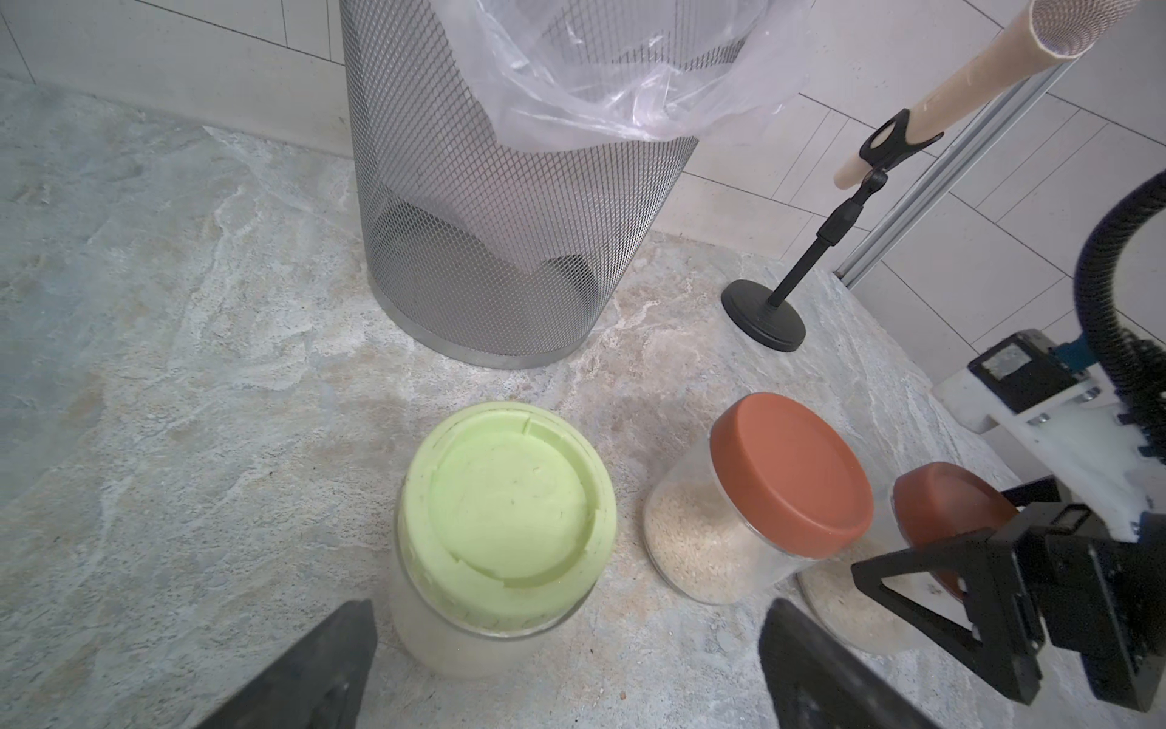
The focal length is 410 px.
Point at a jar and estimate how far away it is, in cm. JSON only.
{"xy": [763, 499], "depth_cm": 19.5}
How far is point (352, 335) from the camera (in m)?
0.29
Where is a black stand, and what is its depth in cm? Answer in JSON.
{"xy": [759, 310], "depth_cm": 50.3}
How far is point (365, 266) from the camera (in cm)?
34.2
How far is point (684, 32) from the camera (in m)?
0.17
